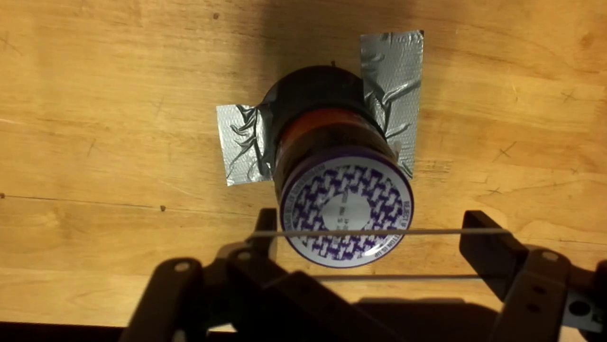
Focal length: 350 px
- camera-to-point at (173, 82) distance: 10.6 inches
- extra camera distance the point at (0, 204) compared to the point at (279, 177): 4.4 inches
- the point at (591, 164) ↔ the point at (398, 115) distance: 7.5 inches
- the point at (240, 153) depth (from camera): 11.6 inches
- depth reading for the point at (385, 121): 11.4 inches
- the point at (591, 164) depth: 12.5 inches
